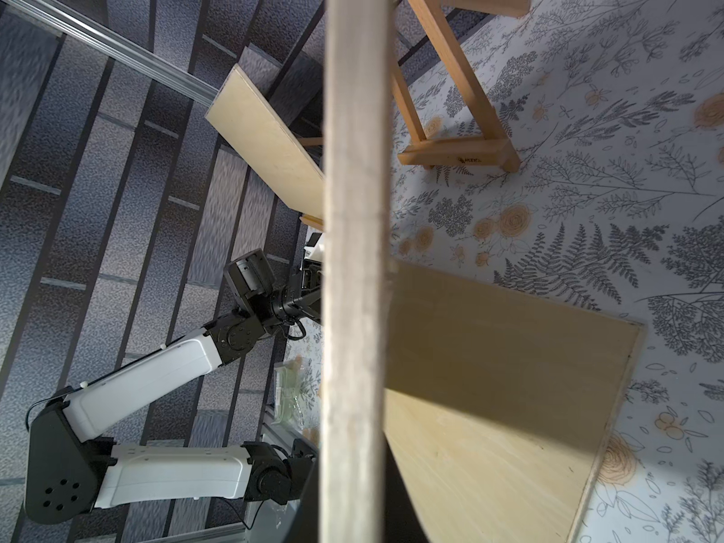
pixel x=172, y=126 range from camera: 29.0 inches
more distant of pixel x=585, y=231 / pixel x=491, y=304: pixel x=491, y=304
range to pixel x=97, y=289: 24.6 inches
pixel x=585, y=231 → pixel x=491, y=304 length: 4.6 inches
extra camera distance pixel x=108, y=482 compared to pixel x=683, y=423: 5.0 inches
